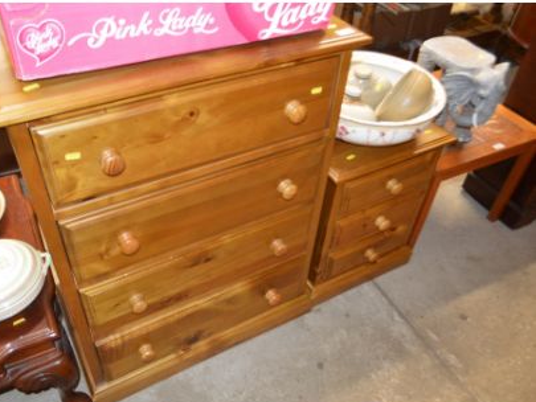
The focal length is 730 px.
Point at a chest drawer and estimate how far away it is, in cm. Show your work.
Location: (183, 130)
Endpoints: (43, 169), (331, 87)
Size in the image = √((331 − 43)² + (169 − 87)²) = 299 px
Actual size ≈ 64.8 cm
Depth = focal length × actual size ÷ size in the image = 730 × 64.8 ÷ 299 = 158.2 cm
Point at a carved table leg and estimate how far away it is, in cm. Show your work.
Location: (53, 377)
Endpoints: (24, 361), (91, 401)
Size in the image = √((91 − 24)² + (401 − 361)²) = 78 px
Actual size ≈ 18.7 cm
Depth = focal length × actual size ÷ size in the image = 730 × 18.7 ÷ 78 = 175.0 cm
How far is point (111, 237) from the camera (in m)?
1.66
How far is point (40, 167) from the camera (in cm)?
147.3
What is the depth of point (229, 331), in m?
2.20
